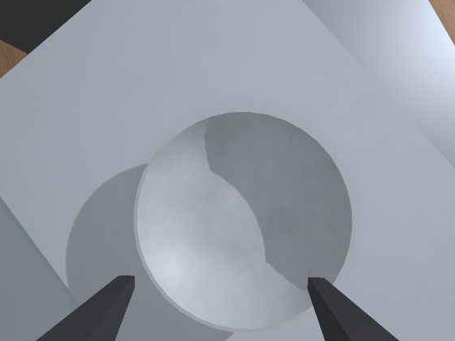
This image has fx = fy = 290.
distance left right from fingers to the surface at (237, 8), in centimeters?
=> 1.4 cm right
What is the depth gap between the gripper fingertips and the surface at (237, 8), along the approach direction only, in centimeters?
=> 19.4 cm
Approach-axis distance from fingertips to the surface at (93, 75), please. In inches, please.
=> 7.5 in
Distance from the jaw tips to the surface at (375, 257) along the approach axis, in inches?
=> 5.2 in
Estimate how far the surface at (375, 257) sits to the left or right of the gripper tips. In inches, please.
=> 5.3 in right
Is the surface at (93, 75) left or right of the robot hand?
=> left
